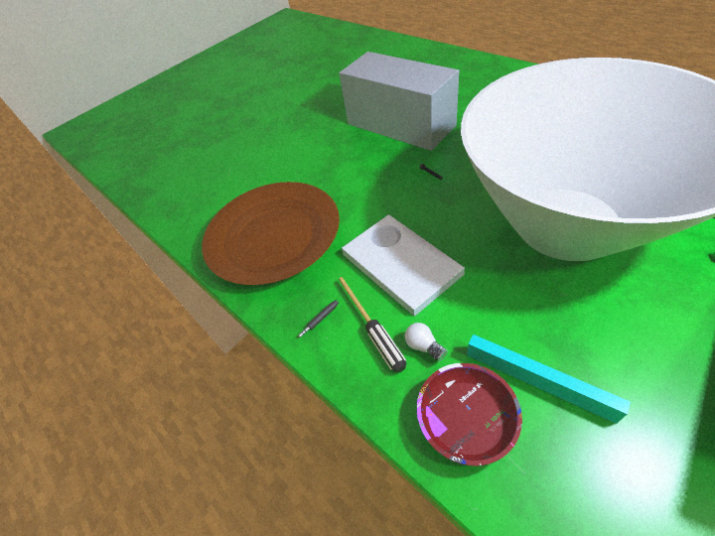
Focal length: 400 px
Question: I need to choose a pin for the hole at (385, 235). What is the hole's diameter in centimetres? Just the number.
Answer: 3.6

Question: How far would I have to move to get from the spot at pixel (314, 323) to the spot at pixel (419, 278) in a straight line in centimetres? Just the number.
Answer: 11.9

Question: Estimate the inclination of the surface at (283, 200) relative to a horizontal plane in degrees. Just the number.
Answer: 24

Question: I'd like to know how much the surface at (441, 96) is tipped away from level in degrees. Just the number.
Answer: 90

